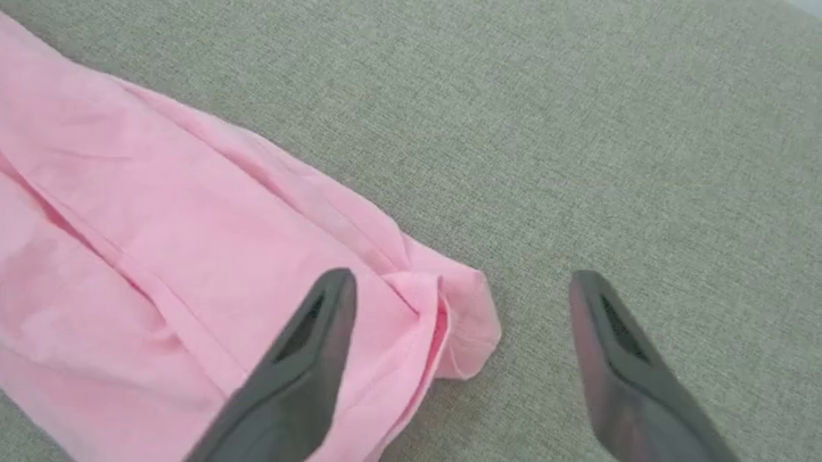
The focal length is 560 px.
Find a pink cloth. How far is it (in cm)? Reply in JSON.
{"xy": [106, 236], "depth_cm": 20.8}
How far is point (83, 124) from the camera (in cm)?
21.8
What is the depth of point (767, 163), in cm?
28.2
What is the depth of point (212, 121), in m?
0.240
